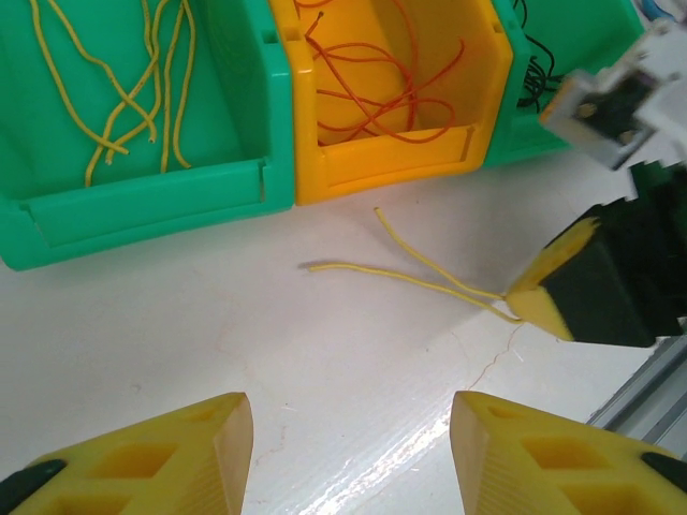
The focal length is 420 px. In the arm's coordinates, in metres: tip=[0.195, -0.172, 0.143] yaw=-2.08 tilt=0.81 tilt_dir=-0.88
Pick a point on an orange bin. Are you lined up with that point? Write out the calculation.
Orange bin: pixel (397, 166)
Going straight down, the gripper lands at: (259, 398)
Gap right in the picture ≈ 0.062 m
Gap up in the picture ≈ 0.117 m
Picture right, in the arm's axes = (cos(yaw), sin(yaw)) = (cos(-2.08), sin(-2.08)) = (-0.487, -0.873)
Picture up, in the arm's axes = (-sin(yaw), cos(yaw)) = (0.873, -0.487)
Move = gap right × picture right + gap up × picture up = 0.062 × (-0.487, -0.873) + 0.117 × (0.873, -0.487) = (0.072, -0.111) m
Goal = tip + move = (0.195, -0.172) + (0.072, -0.111) = (0.267, -0.283) m
Length of the move = √(0.072² + (-0.111)²) = 0.132 m
Lined up (within 0.02 m)? 0.132 ≥ 0.02, so no
